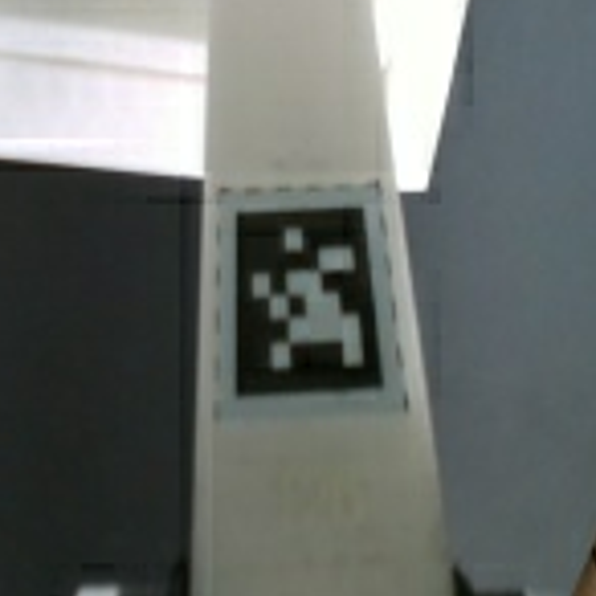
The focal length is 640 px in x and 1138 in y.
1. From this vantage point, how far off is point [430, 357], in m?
Relative to the camera, point [430, 357] sits at a depth of 0.301 m.
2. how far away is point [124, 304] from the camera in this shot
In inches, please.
The distance from the camera to point [124, 304] is 10.5 in.
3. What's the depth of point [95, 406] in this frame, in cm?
Point [95, 406] is at a depth of 28.6 cm.
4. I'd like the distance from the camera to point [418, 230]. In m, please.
In this image, the depth of point [418, 230] is roughly 0.272 m.
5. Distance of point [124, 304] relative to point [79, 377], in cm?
Straight-line distance, point [79, 377] to point [124, 304]: 3.2 cm.
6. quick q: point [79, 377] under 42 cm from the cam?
yes
